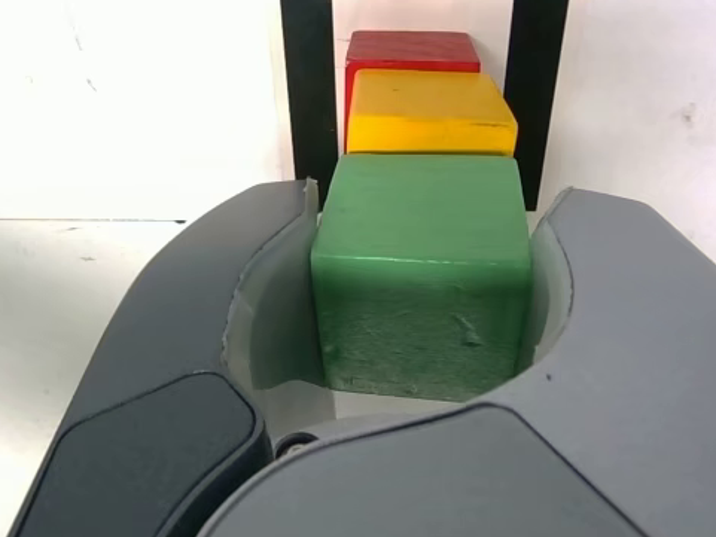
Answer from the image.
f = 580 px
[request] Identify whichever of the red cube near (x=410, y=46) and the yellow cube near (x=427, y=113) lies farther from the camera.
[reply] the red cube
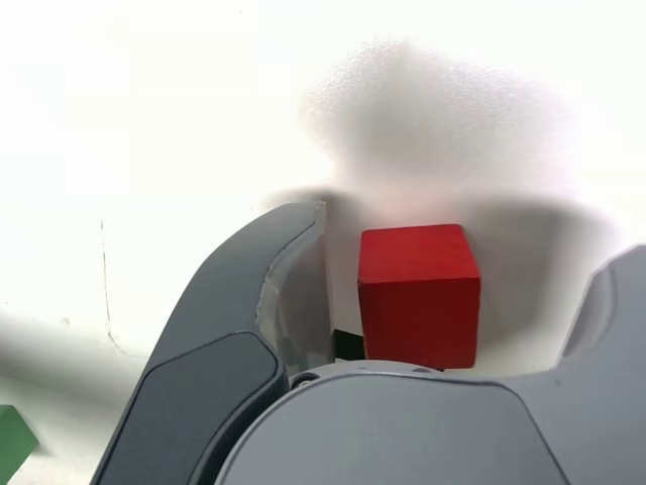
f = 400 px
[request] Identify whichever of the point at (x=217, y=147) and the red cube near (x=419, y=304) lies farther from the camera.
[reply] the point at (x=217, y=147)
